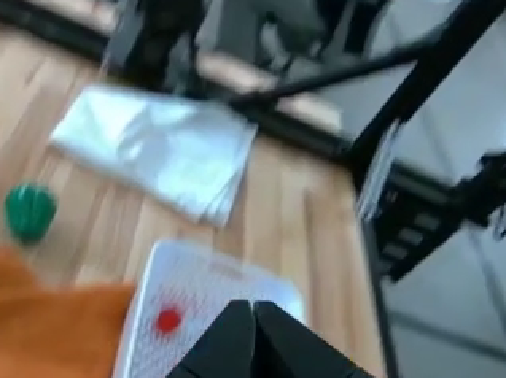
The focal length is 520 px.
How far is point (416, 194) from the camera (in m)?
0.866
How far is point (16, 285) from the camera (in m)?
0.450
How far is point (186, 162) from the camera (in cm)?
66.4
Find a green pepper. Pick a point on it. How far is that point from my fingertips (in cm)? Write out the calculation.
Where the fingertips would meet: pixel (261, 328), depth ≈ 11.0 cm
Green pepper: pixel (31, 207), depth ≈ 48.1 cm
Ahead = object depth - fingertip depth = 48.1 - 11.0 = 37.1 cm
Right of the fingertips ≈ -18.0 cm
Down from the fingertips ≈ -4.8 cm
Straight-line distance = √(ahead² + right² + down²) = √(37.1² + (-18.0)² + (-4.8)²) = 41.5 cm
